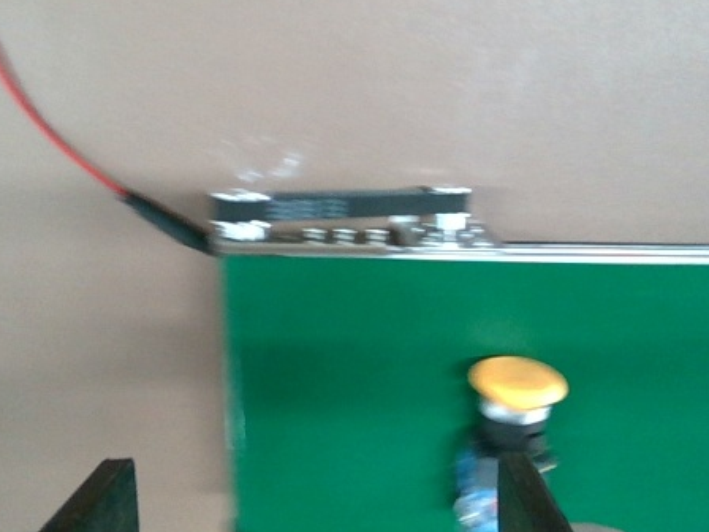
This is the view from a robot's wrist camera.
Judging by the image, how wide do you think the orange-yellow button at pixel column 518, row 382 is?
approx. 0.024 m
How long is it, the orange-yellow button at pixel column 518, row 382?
approx. 0.045 m
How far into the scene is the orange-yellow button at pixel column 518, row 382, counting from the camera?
approx. 0.283 m
